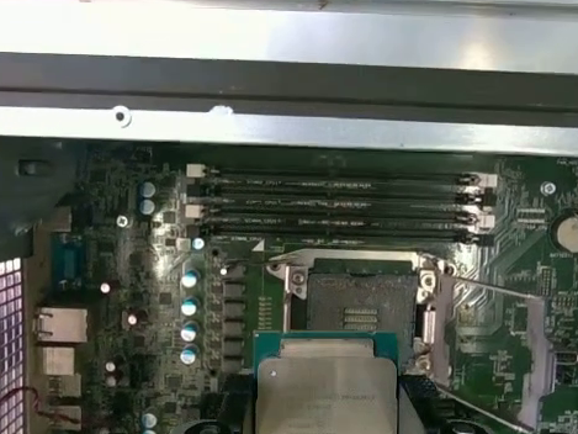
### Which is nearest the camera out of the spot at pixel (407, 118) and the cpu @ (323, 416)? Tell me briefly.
The spot at pixel (407, 118), by the look of it.

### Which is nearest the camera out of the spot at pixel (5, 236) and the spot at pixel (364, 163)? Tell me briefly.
The spot at pixel (5, 236), by the look of it.

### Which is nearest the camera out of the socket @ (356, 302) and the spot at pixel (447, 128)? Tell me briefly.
The spot at pixel (447, 128), by the look of it.

